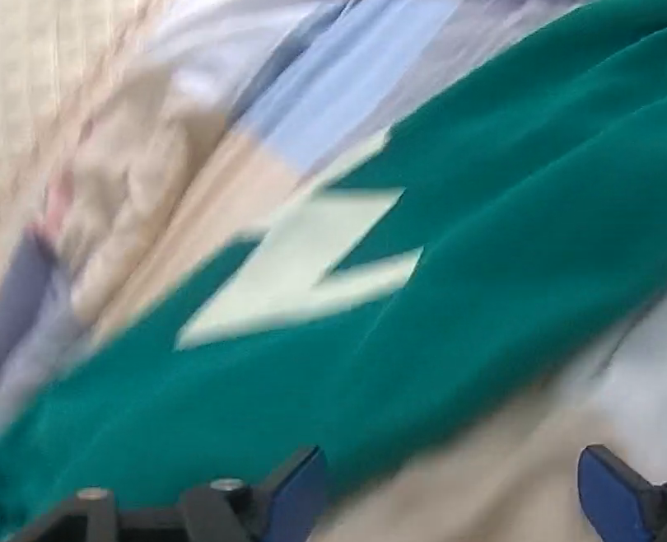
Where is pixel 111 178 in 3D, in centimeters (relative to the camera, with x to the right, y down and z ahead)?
(-22.4, -9.3, 58.0)

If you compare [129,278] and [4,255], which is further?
[4,255]

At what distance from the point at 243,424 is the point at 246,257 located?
129 millimetres

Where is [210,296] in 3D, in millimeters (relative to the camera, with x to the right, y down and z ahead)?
(-74, 14, 363)

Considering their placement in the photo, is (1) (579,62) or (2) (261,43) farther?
(2) (261,43)

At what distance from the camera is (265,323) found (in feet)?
1.016

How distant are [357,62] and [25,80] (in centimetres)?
67.7

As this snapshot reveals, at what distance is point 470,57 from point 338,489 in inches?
10.06

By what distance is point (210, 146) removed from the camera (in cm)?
54.7

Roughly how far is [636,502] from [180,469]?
0.192m

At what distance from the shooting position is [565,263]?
18.3 cm

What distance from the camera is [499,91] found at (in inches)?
10.59

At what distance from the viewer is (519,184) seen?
0.210 meters

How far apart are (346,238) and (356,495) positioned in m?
0.135

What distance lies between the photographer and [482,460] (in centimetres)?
17.5

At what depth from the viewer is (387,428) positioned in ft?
0.640

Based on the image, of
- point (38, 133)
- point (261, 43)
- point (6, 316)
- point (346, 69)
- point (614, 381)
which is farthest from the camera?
point (38, 133)

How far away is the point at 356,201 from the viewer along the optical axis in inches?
12.08

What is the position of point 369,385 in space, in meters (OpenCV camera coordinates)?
(0.012, 0.040, 0.216)

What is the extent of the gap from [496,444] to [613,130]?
11.0 cm

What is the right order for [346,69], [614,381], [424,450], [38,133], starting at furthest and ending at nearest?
[38,133], [346,69], [424,450], [614,381]

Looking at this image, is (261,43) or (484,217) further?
(261,43)

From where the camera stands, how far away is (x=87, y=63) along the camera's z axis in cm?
89.7
